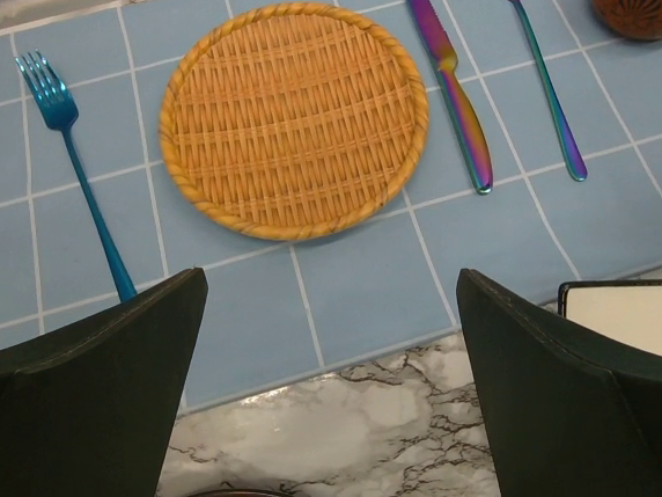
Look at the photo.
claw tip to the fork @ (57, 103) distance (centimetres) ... 28.5
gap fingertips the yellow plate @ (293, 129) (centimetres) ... 18.6
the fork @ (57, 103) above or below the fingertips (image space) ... above
